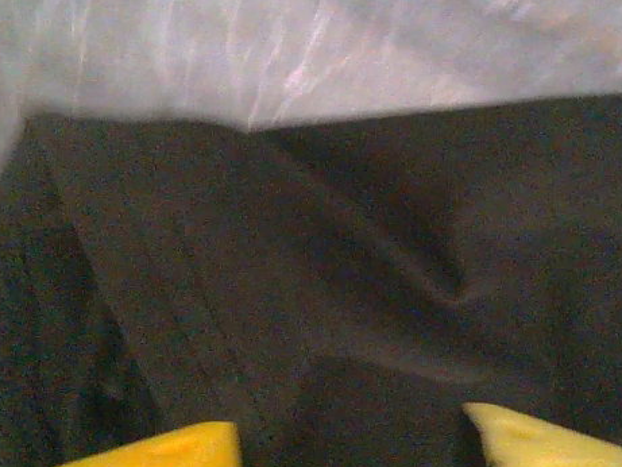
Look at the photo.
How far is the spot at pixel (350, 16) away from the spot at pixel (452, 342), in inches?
approximately 3.5 inches
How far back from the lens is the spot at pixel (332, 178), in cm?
approximately 13.8 centimetres
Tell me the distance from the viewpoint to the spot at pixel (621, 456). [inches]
approximately 2.7 inches
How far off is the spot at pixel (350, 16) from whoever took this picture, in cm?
approximately 13.4 centimetres
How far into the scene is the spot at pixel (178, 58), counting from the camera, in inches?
approximately 5.3 inches
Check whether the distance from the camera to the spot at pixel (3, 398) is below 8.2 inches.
yes
